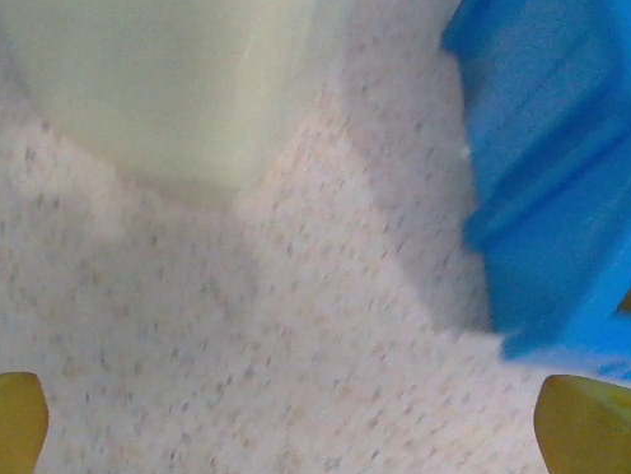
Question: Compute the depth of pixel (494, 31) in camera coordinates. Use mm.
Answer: 264 mm

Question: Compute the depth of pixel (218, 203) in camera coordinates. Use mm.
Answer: 218 mm

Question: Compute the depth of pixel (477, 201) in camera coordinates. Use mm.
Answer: 264 mm

